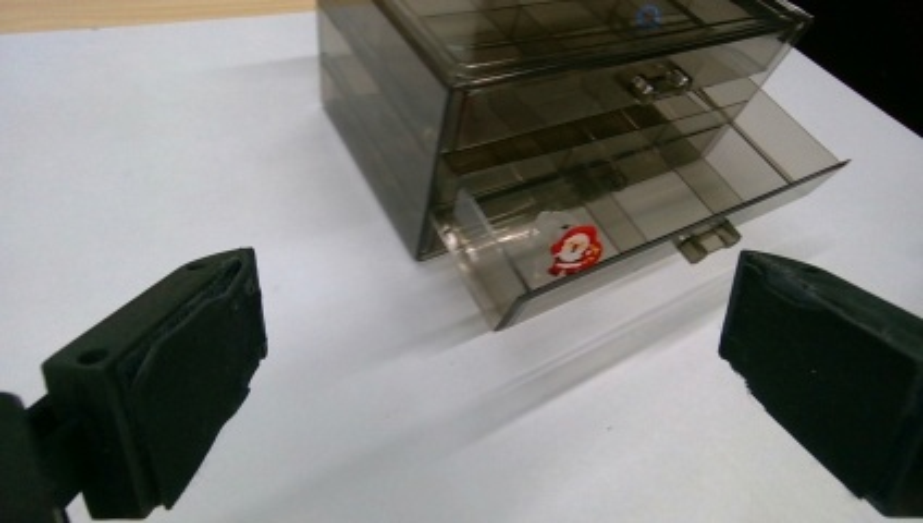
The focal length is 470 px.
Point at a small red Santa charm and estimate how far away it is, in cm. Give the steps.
Pixel: (577, 247)
Opposite edges: (555, 257), (597, 240)
Span in the image = √((597 - 555)² + (257 - 240)²) = 45 px
Physical span ≈ 1.9 cm
Depth = focal length × physical span / span in the image = 470 × 1.9 / 45 = 19.8 cm
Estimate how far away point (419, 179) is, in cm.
20.6
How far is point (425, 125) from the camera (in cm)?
18.4
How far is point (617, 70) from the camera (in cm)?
20.3
